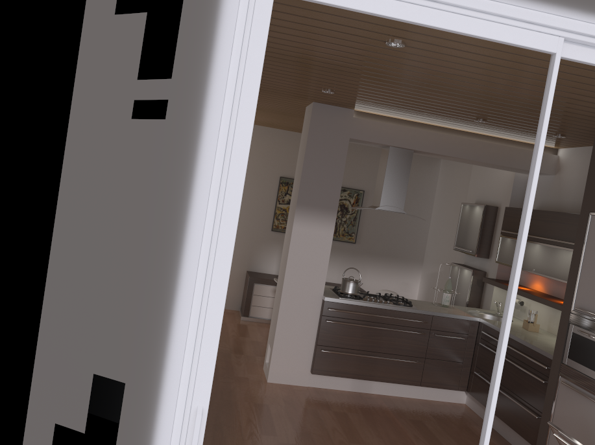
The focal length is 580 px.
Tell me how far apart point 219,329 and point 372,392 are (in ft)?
13.4

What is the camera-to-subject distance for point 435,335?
5.62 metres

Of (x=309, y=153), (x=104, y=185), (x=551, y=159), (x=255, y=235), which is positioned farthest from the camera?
(x=255, y=235)

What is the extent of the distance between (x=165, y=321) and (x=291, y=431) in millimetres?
2912

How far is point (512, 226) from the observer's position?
5849 mm

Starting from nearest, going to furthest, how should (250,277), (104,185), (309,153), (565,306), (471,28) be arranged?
(104,185) → (471,28) → (565,306) → (309,153) → (250,277)

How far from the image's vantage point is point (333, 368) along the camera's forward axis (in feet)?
18.1

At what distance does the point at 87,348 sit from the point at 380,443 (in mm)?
3271

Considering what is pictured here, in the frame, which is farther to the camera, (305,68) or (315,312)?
(315,312)

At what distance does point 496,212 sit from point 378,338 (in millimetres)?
2142

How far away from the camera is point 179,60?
1.83 metres

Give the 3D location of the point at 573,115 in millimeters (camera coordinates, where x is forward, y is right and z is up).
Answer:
(4125, 1967, 764)

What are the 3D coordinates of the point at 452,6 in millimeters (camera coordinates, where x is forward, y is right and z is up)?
(1982, 533, 742)

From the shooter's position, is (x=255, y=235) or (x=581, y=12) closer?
(x=581, y=12)

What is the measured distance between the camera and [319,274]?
18.1ft

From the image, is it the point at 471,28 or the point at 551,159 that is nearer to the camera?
the point at 471,28

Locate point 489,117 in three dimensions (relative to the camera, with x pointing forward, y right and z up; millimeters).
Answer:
(4723, 1571, 860)

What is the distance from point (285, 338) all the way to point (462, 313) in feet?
5.94

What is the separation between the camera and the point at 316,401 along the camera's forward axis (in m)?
5.22

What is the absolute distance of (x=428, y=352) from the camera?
5659 mm

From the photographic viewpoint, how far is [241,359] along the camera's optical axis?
6103 millimetres

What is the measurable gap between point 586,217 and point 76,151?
12.5ft

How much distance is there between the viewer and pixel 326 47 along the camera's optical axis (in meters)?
3.35
